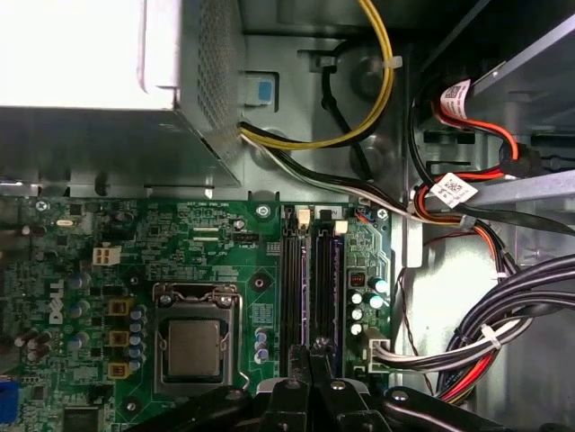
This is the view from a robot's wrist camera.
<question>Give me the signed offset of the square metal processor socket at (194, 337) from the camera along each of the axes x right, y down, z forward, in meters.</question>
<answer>(-0.054, 0.068, 0.208)</answer>
